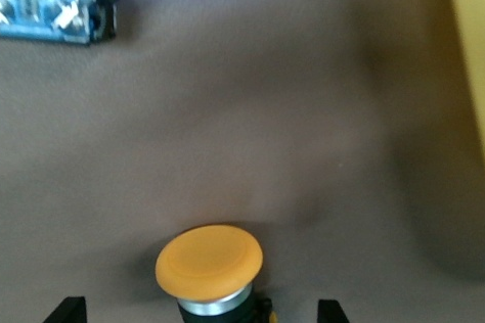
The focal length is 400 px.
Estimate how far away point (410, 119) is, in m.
0.144
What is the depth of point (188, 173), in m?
0.153
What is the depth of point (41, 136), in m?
0.148
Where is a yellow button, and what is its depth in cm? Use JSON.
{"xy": [211, 261], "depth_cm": 13.7}
